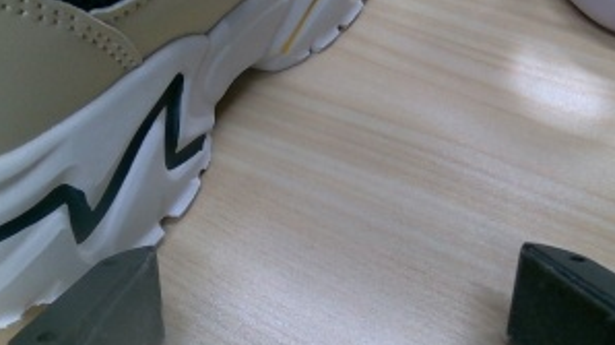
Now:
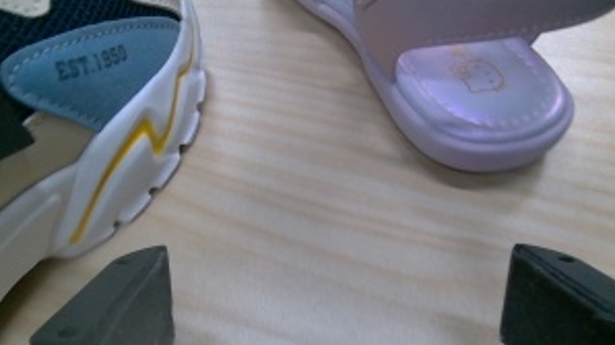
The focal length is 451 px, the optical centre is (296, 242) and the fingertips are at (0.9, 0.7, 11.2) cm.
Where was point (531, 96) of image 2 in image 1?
out of view
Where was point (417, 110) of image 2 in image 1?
out of view
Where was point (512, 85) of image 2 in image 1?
out of view
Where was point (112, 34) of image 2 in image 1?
out of view
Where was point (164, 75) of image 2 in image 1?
out of view
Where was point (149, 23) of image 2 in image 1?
out of view
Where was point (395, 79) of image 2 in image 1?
out of view
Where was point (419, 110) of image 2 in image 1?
out of view
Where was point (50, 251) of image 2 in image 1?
[265, 54]
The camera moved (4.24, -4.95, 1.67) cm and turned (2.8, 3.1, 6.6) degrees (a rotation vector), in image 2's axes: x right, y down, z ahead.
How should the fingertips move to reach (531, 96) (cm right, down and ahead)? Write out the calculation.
Match in image 1: out of view, so can't triangulate
Estimated depth ≈ 13.6 cm
Right of the camera = (x - centre x) * depth / focal length = (531 - 296) * 13.6 / 451 = 7.1 cm
Down from the camera = (y - centre y) * depth / focal length = (96 - 242) * 13.6 / 451 = -4.4 cm
From the fingertips = (right, down, depth) - fingertips = (7.1, -4.4, 13.6) - (0.9, 0.7, 11.2) = (6.2, -5.1, 2.4) cm
Between the fingers? no
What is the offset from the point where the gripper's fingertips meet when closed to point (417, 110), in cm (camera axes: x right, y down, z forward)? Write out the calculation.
Match in image 1: out of view, so can't triangulate
Estimated depth ≈ 13.8 cm
Right of the camera = (x - centre x) * depth / focal length = (417 - 296) * 13.8 / 451 = 3.7 cm
Down from the camera = (y - centre y) * depth / focal length = (110 - 242) * 13.8 / 451 = -4.0 cm
From the fingertips = (right, down, depth) - fingertips = (3.7, -4.0, 13.8) - (0.9, 0.7, 11.2) = (2.8, -4.7, 2.6) cm
Between the fingers? no
